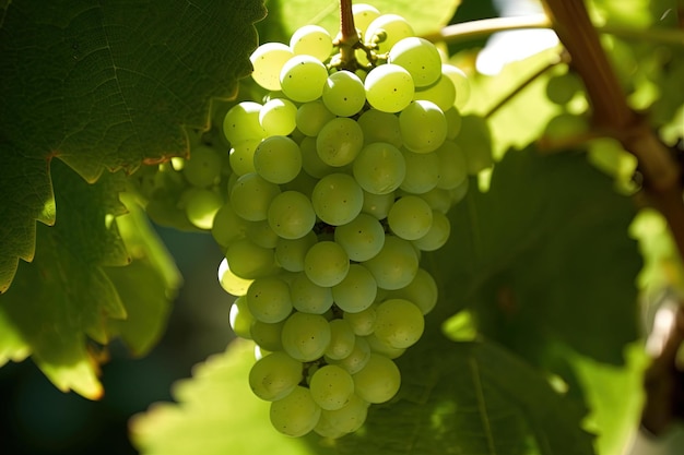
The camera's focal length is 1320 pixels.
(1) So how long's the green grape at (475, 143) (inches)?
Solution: Approx. 0.7 in
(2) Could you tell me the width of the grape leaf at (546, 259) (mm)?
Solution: Approx. 84 mm
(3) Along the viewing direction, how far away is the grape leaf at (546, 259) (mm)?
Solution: Approx. 497 mm
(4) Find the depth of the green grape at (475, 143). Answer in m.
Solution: Approx. 0.404 m
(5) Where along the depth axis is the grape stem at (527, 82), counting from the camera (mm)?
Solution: Approx. 445 mm
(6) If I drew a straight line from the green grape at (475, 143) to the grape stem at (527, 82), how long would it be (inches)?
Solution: Approx. 2.0 in
